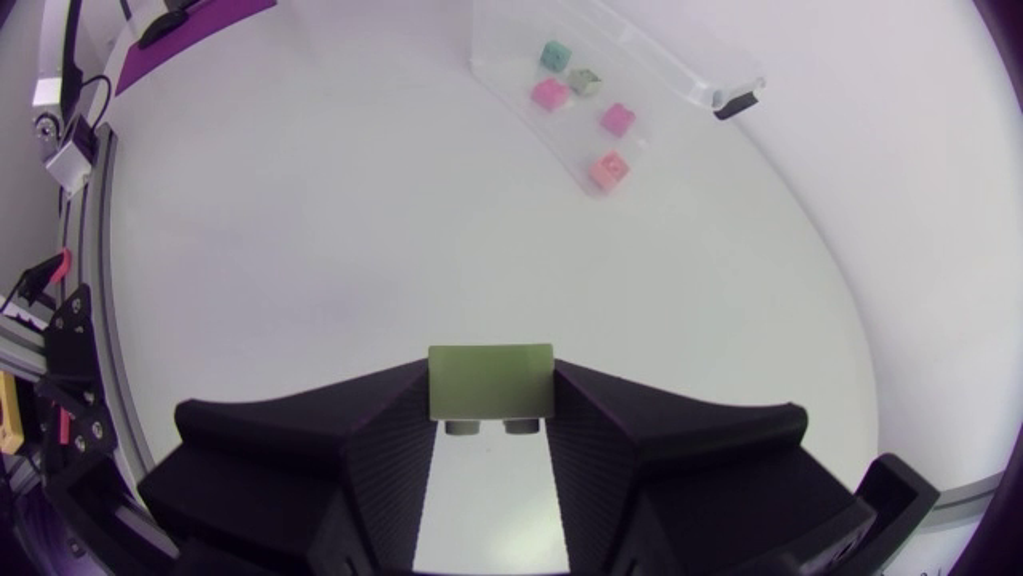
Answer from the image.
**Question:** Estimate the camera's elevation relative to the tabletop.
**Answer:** Around 27.0 cm.

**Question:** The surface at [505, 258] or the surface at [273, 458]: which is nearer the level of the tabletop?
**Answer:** The surface at [505, 258].

